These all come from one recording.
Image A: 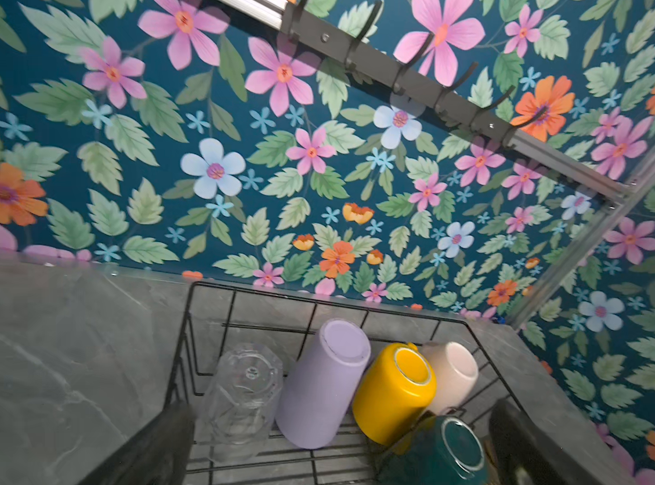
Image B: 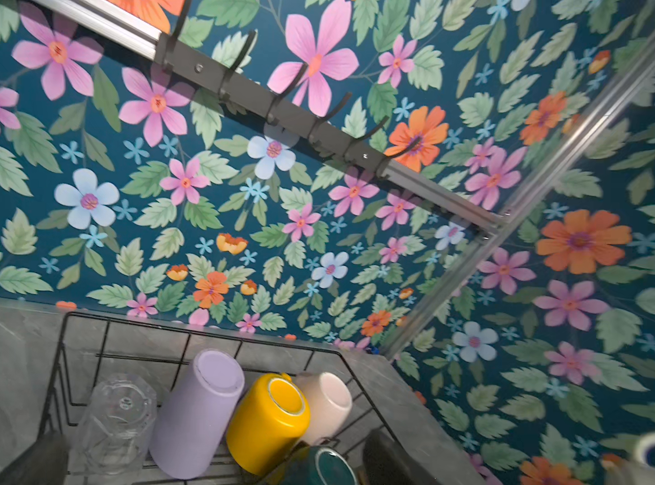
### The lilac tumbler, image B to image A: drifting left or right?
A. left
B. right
B. right

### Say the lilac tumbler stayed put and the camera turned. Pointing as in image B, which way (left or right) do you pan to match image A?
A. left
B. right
A. left

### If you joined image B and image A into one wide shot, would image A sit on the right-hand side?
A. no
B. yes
A. no

